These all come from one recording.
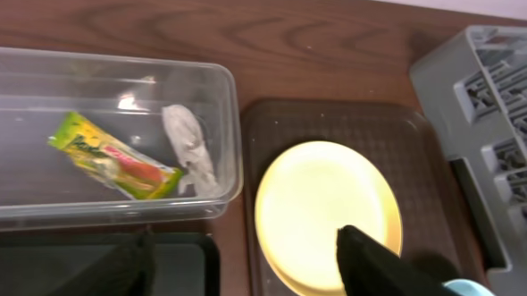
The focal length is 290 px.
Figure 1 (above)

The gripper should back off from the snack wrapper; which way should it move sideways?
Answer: right
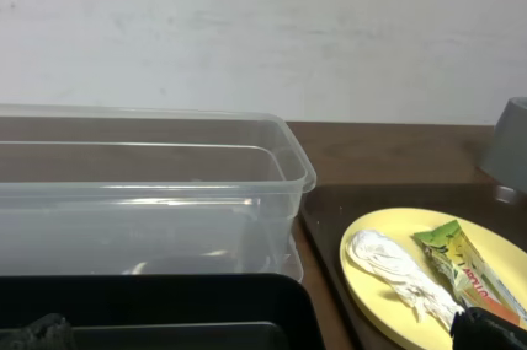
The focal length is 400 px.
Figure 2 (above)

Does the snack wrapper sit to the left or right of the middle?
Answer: right
